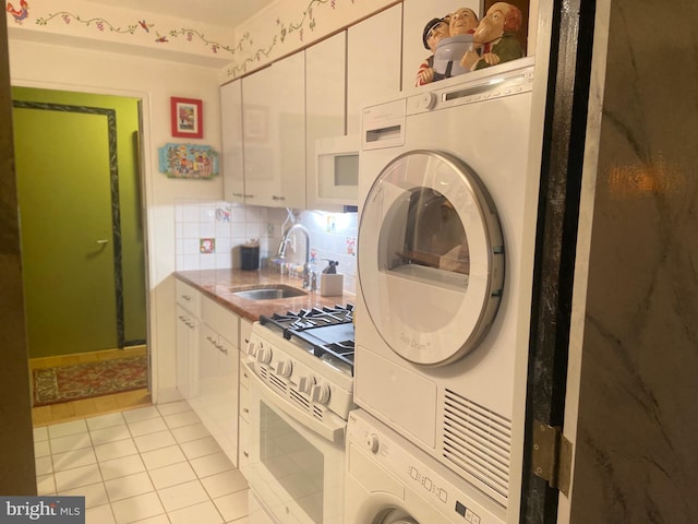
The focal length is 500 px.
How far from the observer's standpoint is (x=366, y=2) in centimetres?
199

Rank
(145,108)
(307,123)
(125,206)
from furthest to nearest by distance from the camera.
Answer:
(125,206), (145,108), (307,123)

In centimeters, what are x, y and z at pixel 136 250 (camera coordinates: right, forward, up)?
(-187, 444, 10)

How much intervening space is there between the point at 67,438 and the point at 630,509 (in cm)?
312

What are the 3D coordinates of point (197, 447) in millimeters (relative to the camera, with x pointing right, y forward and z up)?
(-873, 2904, -1068)

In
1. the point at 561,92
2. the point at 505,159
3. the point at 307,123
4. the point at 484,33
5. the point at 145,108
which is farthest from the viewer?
the point at 145,108

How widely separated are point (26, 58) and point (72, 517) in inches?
111

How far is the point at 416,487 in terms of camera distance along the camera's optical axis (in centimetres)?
116

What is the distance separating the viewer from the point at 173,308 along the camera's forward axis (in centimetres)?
347

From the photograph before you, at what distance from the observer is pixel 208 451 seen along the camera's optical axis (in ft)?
9.37

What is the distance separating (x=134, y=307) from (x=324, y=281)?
2604mm

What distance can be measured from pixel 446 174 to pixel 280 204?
1718 mm

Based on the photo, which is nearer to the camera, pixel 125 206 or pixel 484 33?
pixel 484 33

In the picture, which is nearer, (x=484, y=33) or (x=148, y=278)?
(x=484, y=33)

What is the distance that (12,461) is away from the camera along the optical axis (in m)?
0.49

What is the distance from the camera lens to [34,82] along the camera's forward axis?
291 centimetres

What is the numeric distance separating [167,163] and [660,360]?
3150mm

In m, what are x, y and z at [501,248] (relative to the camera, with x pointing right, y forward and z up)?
(0.29, 0.94, 0.03)

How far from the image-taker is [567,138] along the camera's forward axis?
0.70 m

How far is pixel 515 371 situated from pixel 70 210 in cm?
428

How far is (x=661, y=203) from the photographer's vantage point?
671 mm

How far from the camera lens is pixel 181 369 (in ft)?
11.1

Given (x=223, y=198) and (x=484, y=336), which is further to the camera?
(x=223, y=198)
